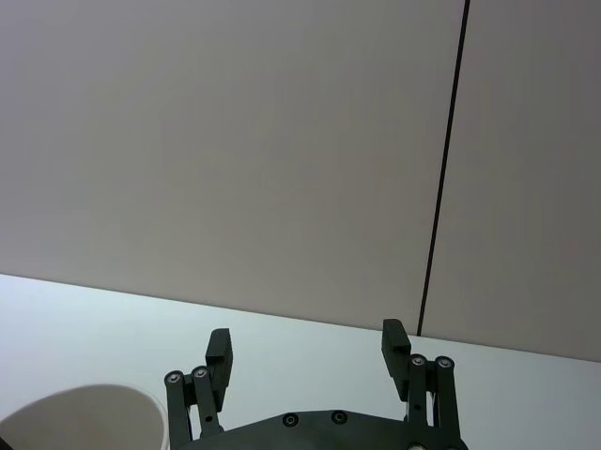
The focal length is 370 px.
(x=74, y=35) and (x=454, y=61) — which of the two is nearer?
(x=454, y=61)

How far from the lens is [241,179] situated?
0.414 meters

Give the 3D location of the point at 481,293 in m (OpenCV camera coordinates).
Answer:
(0.193, 0.073, 0.388)

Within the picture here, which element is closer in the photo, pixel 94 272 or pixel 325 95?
pixel 325 95

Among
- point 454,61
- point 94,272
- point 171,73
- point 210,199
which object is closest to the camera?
point 454,61

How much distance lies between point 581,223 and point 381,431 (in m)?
0.349

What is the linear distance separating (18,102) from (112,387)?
42.7 cm

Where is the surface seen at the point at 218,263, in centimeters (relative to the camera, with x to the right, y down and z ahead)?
(-10.0, 4.8, 46.2)

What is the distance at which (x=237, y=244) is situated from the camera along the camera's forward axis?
44.5 cm

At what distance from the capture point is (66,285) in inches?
20.86

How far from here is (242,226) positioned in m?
0.434

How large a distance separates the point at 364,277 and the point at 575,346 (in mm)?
226

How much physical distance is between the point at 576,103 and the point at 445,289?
20.7 cm

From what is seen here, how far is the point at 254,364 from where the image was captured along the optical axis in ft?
1.253

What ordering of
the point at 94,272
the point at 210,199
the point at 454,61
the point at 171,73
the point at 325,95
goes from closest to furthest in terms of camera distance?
the point at 454,61
the point at 325,95
the point at 171,73
the point at 210,199
the point at 94,272

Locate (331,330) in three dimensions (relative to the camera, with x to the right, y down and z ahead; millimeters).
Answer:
(39, 124, 433)

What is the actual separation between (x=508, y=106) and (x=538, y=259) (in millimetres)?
152

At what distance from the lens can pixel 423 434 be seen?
0.094m

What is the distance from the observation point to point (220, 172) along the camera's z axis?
0.418 m

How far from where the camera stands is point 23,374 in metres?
0.372

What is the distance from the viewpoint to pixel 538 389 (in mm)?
345

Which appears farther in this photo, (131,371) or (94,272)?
(94,272)

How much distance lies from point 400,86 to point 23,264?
22.48 inches
